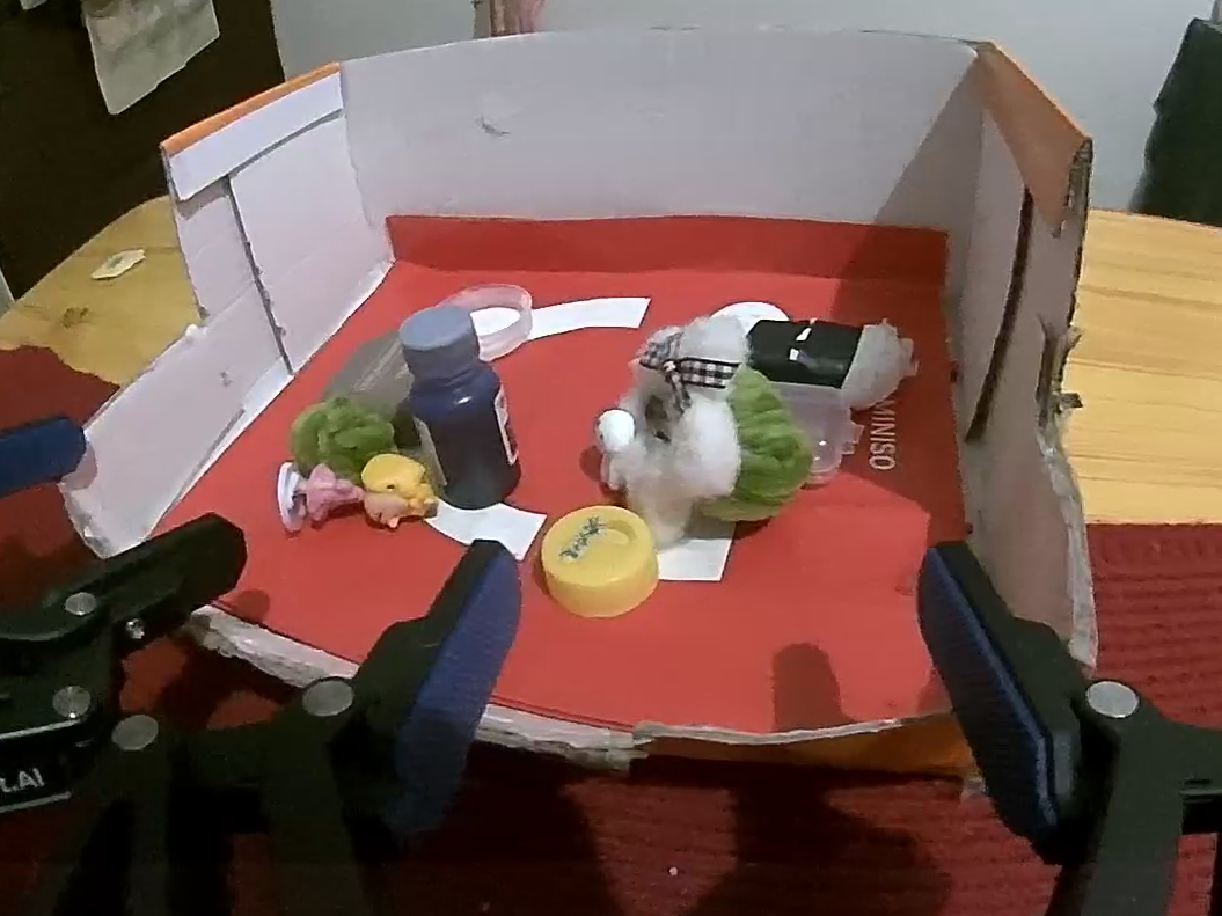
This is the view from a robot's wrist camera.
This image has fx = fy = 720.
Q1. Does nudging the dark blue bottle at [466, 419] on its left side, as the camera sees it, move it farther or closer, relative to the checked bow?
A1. closer

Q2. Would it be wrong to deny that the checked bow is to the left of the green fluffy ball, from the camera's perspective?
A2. no

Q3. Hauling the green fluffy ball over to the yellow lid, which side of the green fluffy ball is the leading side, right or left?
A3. right

